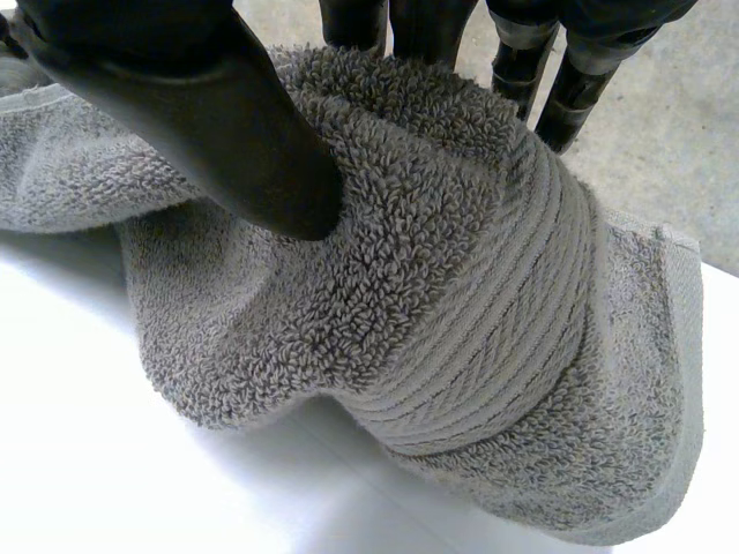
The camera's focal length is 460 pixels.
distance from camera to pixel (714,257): 22 inches.
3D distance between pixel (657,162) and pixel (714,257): 5 inches.
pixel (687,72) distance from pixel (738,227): 7 inches.
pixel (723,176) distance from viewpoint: 20 inches.
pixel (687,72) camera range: 20 inches.
